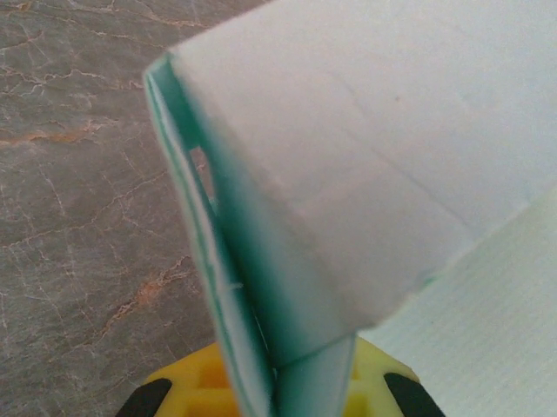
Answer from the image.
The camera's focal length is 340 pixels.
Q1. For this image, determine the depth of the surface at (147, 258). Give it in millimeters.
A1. 196 millimeters

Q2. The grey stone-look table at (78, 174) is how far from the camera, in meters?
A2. 0.190 meters

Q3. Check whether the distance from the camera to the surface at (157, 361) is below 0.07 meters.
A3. no

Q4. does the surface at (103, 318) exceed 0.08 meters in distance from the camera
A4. yes

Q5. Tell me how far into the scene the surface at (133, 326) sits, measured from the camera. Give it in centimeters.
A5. 17.9 centimeters

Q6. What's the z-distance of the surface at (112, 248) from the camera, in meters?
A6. 0.186 meters

